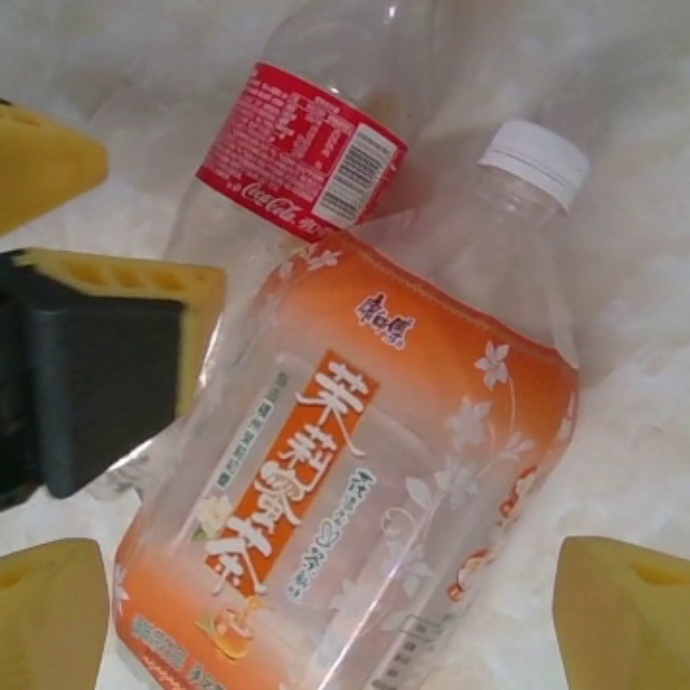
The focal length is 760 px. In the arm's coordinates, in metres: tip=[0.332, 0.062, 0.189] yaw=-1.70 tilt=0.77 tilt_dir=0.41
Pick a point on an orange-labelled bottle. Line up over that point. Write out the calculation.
Orange-labelled bottle: at (365, 496)
Going straight down, the gripper lands at: (524, 501)
Error right in the image ~ -0.039 m
Error up in the image ~ 0.001 m
Image right, in the arm's axes = (cos(yaw), sin(yaw)) = (cos(-1.70), sin(-1.70)) = (-0.129, -0.992)
Image up, in the arm's axes = (-sin(yaw), cos(yaw)) = (0.992, -0.129)
Move = error right * image right + error up * image up = -0.039 * (-0.129, -0.992) + 0.001 * (0.992, -0.129) = (0.006, 0.039) m
Target = tip + move = (0.332, 0.062) + (0.006, 0.039) = (0.338, 0.101) m
Length of the move = sqrt(0.006**2 + 0.039**2) = 0.039 m
Already lined up (within 0.02 m)? 0.039 >= 0.02, so no
